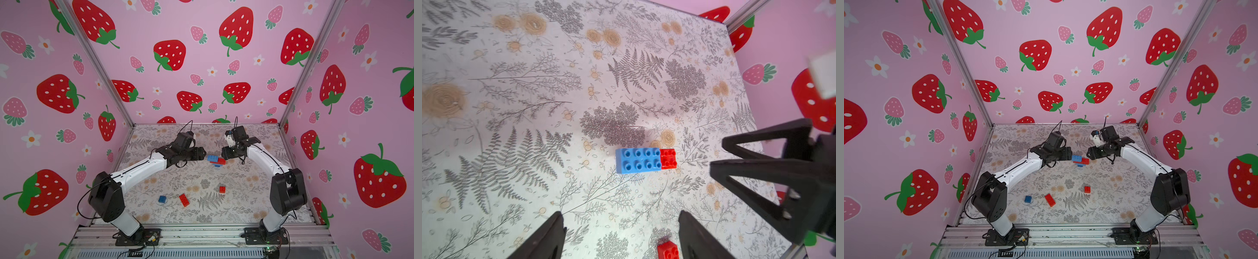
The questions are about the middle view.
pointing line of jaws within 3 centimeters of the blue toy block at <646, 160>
Nope
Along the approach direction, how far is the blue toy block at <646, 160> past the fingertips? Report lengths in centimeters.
Around 10.4 centimeters
